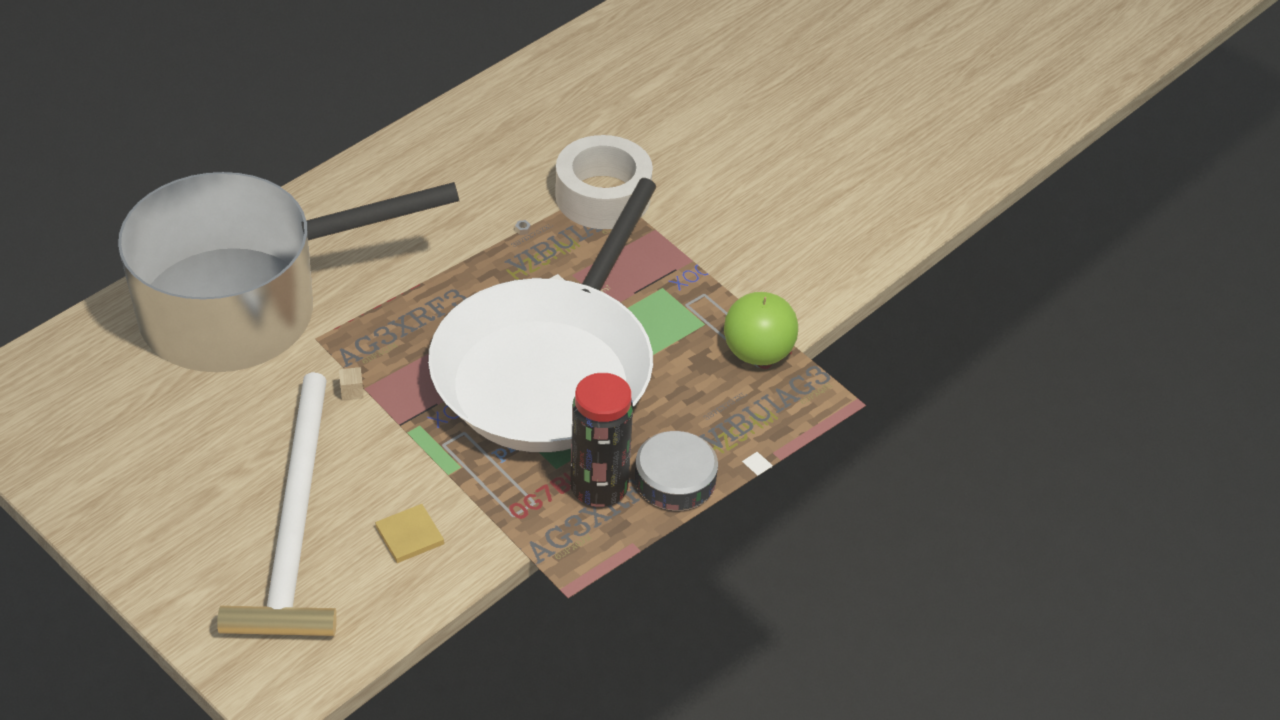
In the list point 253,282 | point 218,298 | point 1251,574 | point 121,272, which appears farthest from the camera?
point 121,272

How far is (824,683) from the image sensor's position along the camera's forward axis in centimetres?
270.8

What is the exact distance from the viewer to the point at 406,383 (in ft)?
6.776

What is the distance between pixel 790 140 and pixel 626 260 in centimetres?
30.4

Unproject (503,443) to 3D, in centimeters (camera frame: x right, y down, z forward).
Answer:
(-14.3, 8.8, 199.6)

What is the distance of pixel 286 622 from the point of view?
5.966ft

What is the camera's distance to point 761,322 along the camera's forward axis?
2054mm

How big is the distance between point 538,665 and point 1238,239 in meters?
1.533

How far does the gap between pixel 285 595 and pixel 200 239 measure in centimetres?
52.0

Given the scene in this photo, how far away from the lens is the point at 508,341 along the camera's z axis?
83.04 inches

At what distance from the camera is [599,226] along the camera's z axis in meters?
2.244

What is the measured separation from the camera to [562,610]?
2.775 metres

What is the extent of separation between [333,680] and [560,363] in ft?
1.515

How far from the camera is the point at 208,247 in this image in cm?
218.5

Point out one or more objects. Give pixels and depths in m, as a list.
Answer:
- jar [601,439]: 1.875 m
- pan [540,348]: 2.104 m

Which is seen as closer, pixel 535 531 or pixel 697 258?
pixel 535 531

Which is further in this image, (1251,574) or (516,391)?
(1251,574)

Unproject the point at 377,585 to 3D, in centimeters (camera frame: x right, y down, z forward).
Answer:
(-26.0, 22.3, 188.1)
